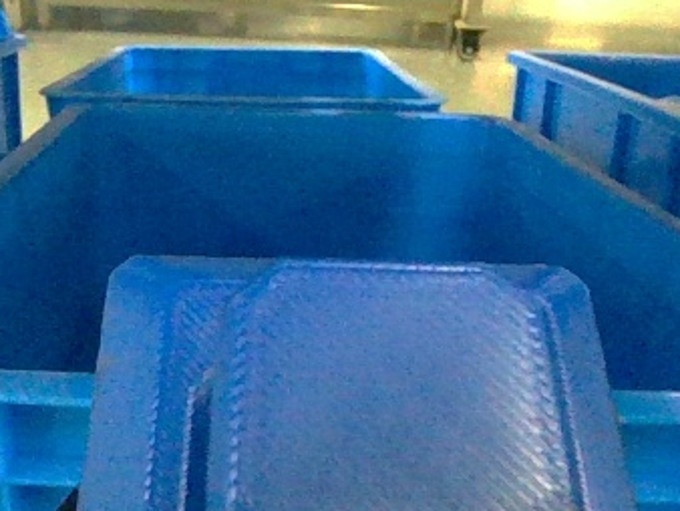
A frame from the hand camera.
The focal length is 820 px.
> the surface at 620,99 or the surface at 151,336 nearer to camera
A: the surface at 620,99
B: the surface at 151,336
B
> For this image, is the surface at 246,304 less than 0.05 meters away from the camera?
A: No
B: Yes
A
> Which is the far one, the surface at 441,349 or the surface at 642,103?
A: the surface at 441,349
B: the surface at 642,103
B
> Depth of the surface at 516,437 from the viewer?
A: 0.28 meters
B: 0.14 meters
C: 0.03 meters
D: 0.07 meters
D
> So how far away from us is the surface at 77,99 in this picture?
A: 0.61 meters
B: 1.23 meters
A
> Length of the straight line joining the surface at 151,336 and the surface at 642,103?
A: 1.08 meters
B: 1.70 meters
C: 0.69 meters
D: 2.66 meters
C
